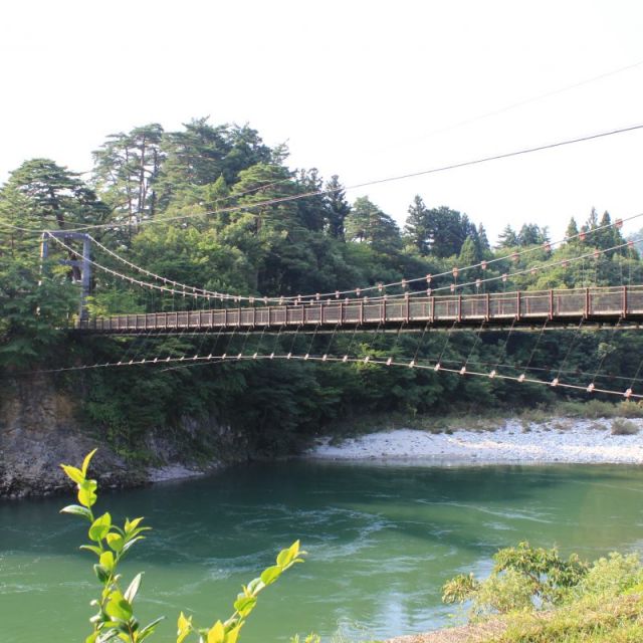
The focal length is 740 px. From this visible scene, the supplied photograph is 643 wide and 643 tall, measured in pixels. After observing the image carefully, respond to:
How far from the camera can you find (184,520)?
803 inches

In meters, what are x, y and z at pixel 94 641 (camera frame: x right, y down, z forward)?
(-0.67, 0.94, 2.18)

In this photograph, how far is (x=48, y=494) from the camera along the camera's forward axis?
23078mm

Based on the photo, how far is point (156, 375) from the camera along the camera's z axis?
2747 cm

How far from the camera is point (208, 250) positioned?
111 feet

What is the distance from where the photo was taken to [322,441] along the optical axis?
35625 mm

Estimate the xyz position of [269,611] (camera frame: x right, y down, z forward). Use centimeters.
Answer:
(-93, 522, 1333)

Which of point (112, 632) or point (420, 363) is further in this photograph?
point (420, 363)

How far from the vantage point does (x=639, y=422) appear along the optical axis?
1521 inches

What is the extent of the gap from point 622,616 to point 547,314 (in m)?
8.91

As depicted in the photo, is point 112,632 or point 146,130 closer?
point 112,632

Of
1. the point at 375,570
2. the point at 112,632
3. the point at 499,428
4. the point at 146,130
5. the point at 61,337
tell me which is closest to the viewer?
the point at 112,632

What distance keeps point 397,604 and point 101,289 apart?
2274 cm

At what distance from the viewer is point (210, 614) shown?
43.6 feet

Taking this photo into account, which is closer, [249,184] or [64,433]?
[64,433]

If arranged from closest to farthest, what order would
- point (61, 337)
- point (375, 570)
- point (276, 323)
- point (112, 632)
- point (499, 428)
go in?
1. point (112, 632)
2. point (375, 570)
3. point (276, 323)
4. point (61, 337)
5. point (499, 428)

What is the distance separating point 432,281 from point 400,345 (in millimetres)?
13040

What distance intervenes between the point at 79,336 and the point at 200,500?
26.9 feet

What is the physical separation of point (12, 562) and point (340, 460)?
18167 millimetres

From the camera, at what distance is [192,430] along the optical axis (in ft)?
97.5

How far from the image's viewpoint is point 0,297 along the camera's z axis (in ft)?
77.7

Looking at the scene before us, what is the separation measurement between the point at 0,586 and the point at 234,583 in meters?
4.63

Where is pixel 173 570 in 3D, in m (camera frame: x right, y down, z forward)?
(-3.19, 5.35, 15.91)
